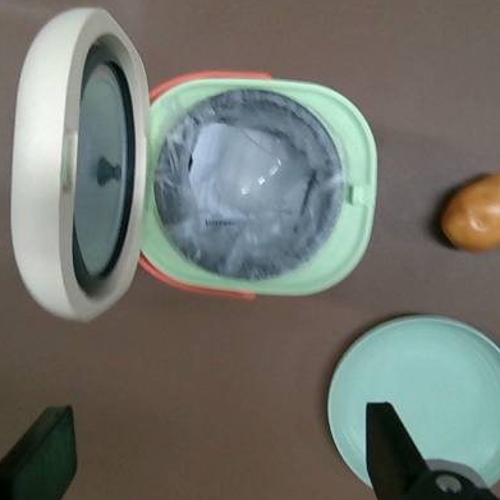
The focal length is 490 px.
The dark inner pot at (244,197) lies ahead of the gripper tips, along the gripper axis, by 8.2 inches.
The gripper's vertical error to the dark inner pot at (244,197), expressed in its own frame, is 2.0 inches up.
